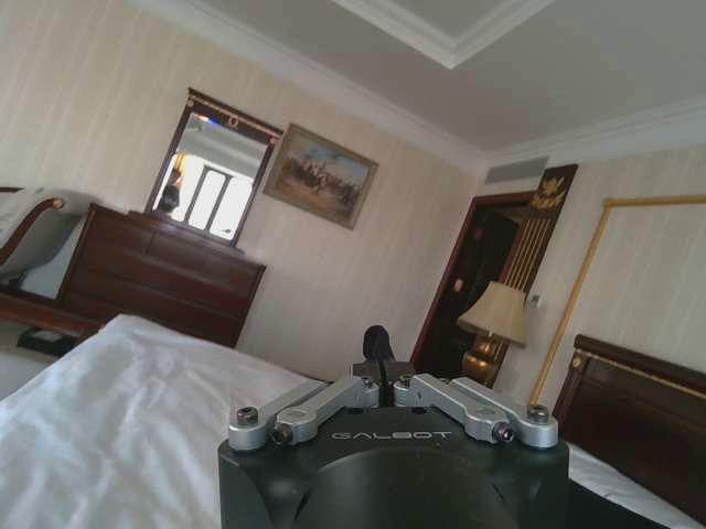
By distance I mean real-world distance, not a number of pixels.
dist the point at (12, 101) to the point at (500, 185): 365 centimetres.
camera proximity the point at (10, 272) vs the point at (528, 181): The point at (10, 272).
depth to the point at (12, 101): 292 centimetres.
